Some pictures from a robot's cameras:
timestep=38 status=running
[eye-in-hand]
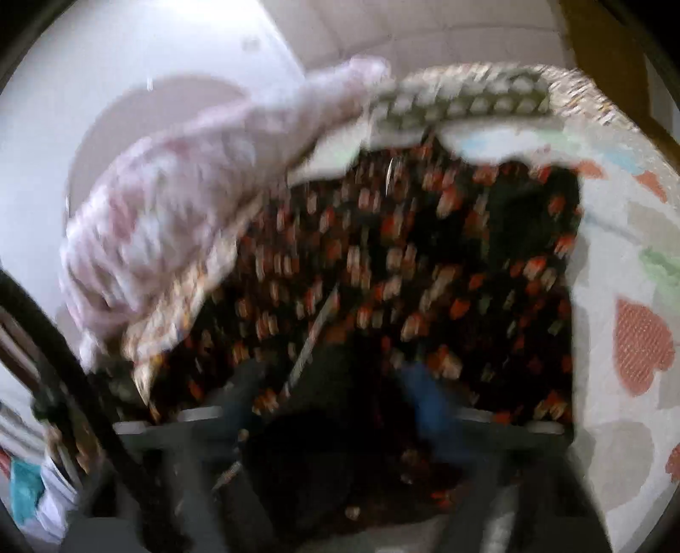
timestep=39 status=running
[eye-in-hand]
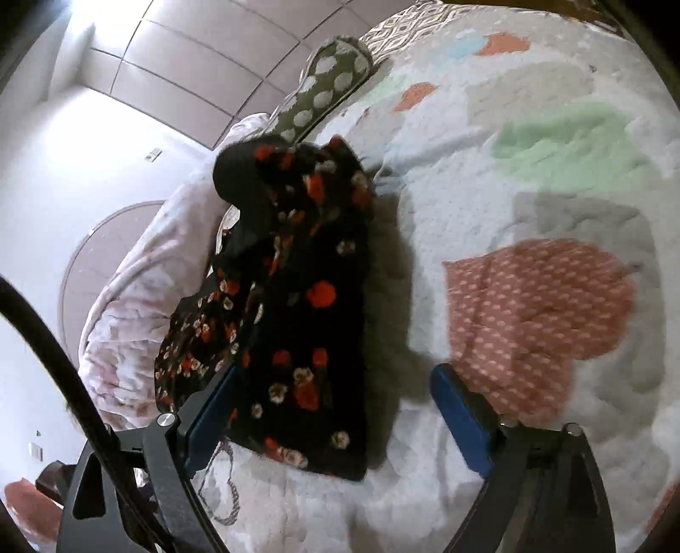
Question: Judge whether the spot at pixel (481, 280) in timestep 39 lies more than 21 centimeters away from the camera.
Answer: Nope.

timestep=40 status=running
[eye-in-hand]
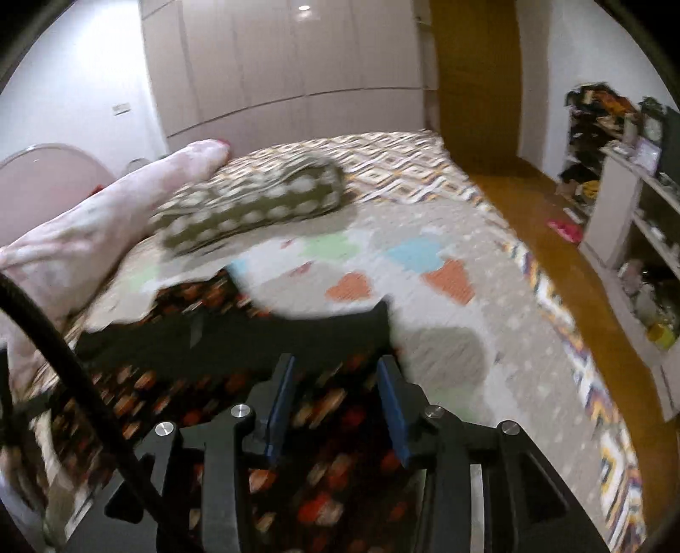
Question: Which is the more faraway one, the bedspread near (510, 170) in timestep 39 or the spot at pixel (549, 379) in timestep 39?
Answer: The bedspread near (510, 170) in timestep 39.

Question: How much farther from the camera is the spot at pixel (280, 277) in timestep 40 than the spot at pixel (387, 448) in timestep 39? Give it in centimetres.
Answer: 26.5 centimeters.

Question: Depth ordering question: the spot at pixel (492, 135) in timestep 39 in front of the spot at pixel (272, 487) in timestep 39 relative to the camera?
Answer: Yep.

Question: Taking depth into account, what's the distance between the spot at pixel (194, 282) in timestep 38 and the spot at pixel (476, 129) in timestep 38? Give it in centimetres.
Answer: 65.2 centimeters.

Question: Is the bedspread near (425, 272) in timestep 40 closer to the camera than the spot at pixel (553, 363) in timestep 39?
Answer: Nope.

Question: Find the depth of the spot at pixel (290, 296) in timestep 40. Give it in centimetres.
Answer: 34.7 centimeters.

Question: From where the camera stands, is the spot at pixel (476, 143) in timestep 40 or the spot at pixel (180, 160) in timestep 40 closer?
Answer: The spot at pixel (180, 160) in timestep 40.

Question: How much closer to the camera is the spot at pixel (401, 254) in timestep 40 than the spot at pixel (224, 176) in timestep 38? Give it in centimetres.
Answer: 11.0 centimeters.

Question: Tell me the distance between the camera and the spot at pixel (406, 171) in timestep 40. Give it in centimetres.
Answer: 66.2 centimeters.

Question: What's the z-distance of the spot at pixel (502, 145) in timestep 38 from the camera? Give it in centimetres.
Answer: 31.9 centimeters.

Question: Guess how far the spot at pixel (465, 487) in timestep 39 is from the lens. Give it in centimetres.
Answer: 7.7 centimeters.

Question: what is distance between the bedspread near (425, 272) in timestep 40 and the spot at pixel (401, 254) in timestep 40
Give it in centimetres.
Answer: 5.3 centimeters.

